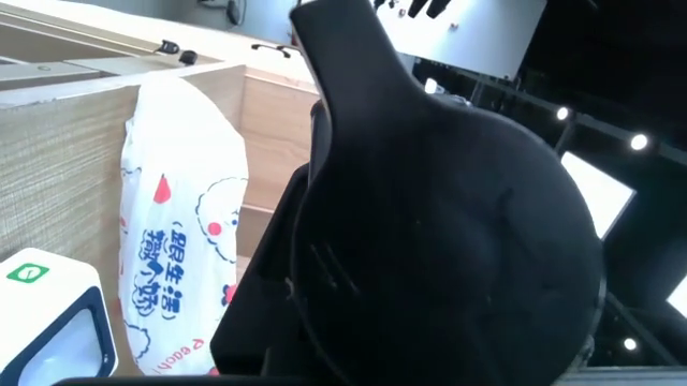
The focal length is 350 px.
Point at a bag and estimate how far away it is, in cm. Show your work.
Location: (184, 247)
Endpoints: (121, 224), (238, 227)
Size in pixels = sqrt((238 - 121)**2 + (227 - 224)**2) = 117 px
Physical size ~ 11.4 cm
Depth = focal length * physical size / size in pixels = 350 * 11.4 / 117 = 34.1 cm
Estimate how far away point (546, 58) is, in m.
3.610
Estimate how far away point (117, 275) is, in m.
0.392
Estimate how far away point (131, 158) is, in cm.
32.7
